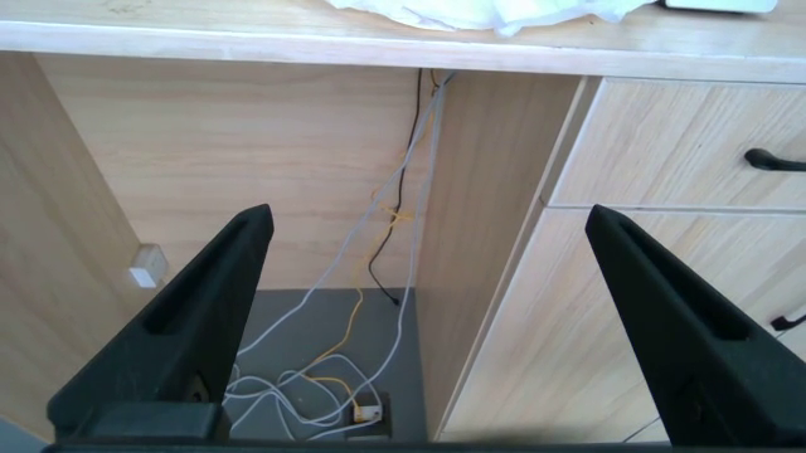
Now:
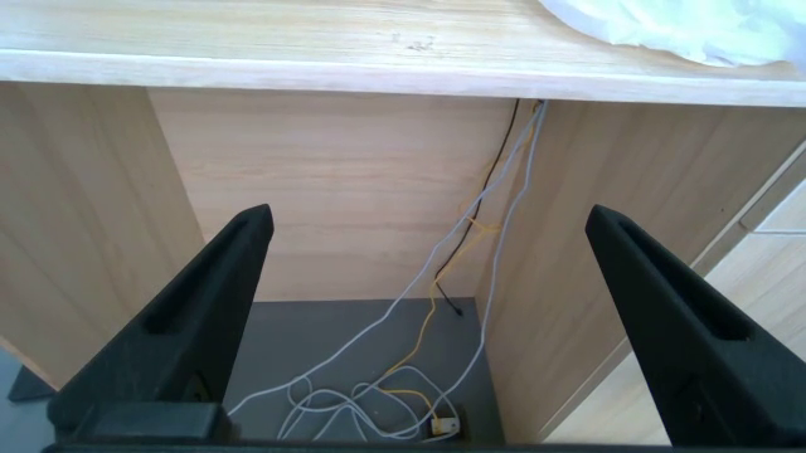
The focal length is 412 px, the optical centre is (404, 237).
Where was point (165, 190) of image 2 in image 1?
[72, 174]
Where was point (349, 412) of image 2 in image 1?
[272, 398]
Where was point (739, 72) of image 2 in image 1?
[460, 37]
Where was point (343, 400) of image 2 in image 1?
[267, 387]
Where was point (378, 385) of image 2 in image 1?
[305, 373]
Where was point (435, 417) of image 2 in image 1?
[355, 404]
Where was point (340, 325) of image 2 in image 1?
[276, 312]
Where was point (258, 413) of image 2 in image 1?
hidden
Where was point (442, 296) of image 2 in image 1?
[377, 286]
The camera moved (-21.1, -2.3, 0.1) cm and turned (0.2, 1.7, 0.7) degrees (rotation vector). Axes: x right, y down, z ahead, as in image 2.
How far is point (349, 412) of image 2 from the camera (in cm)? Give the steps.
In image 1: (272, 398)
Lens distortion: small
Without the rotation = (272, 398) rotated by (-0.2, -1.7, -0.7) degrees = (260, 403)
Disparity in x = 260 - 349 = -89 px
Pixels from centre = 260 - 404 = -144 px
Depth = (focal length * move right - pixels from centre * move ahead) / disparity = (412 * (-21.1) - (-144) * 0.1) / (-89) = (-8693.2 - (-14.4)) / (-89) = -8678.8 / (-89) = 97.5 cm
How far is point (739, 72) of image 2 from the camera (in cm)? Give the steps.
In image 1: (460, 37)
Lens distortion: small
Without the rotation = (460, 37) rotated by (-0.2, -1.7, -0.7) degrees = (445, 39)
Disparity in x = 445 - 739 = -294 px
Pixels from centre = 445 - 404 = 41 px
Depth = (focal length * move right - pixels from centre * move ahead) / disparity = (412 * (-21.1) - 41 * 0.1) / (-294) = (-8693.2 - 4.1) / (-294) = -8697.3 / (-294) = 29.6 cm
